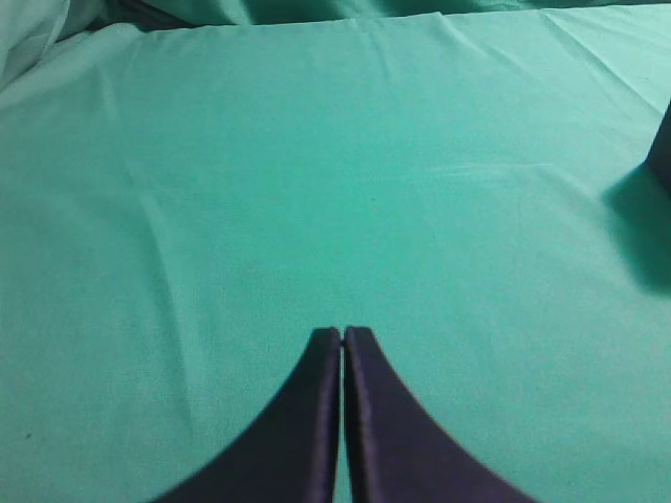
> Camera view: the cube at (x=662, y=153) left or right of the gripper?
right
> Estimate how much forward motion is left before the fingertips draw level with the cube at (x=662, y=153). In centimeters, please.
25.9 centimeters
